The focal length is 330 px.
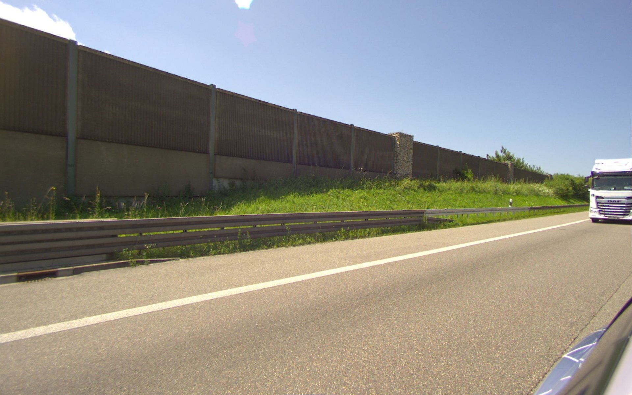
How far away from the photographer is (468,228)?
48.3 feet

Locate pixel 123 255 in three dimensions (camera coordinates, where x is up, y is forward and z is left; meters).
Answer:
(-1.26, 6.90, 3.97)

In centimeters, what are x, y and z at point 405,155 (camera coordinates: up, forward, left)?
(283, 2507, -721)

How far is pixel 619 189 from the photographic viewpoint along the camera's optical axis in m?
19.3

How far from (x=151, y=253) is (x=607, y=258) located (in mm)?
10691

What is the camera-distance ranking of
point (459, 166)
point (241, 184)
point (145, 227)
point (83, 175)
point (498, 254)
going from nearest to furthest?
point (145, 227), point (498, 254), point (83, 175), point (241, 184), point (459, 166)

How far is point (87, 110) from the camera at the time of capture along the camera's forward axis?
33.6 feet

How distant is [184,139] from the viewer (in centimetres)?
1286

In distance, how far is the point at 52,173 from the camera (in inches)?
377

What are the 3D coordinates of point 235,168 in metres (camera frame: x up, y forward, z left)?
(1.10, 14.78, 3.44)

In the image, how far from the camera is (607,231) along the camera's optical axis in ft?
46.7

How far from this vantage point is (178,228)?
7.75 meters

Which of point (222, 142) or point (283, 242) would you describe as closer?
point (283, 242)

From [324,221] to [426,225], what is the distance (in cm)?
579

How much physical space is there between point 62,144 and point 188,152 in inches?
162

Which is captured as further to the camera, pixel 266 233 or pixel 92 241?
pixel 266 233

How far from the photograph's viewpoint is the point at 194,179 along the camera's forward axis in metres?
13.2

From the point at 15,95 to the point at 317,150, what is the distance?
13.0 meters

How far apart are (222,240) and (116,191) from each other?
16.6 ft

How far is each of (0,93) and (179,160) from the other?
5267 millimetres

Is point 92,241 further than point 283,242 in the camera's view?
No

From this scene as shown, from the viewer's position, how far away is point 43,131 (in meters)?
9.40

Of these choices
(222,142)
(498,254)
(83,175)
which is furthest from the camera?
(222,142)
